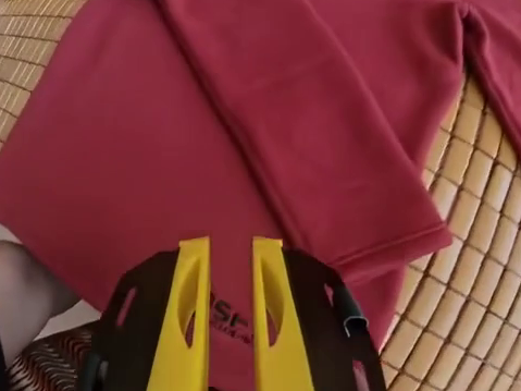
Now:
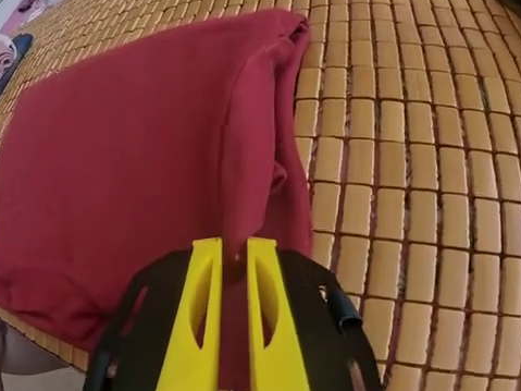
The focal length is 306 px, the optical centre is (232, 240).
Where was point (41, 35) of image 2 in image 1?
out of view
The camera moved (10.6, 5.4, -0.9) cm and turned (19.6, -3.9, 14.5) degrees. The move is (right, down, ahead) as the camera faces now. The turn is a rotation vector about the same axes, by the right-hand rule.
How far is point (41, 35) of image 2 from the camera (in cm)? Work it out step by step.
Same point in image 1: out of view, so can't triangulate
Depth by eye ≈ 59.9 cm
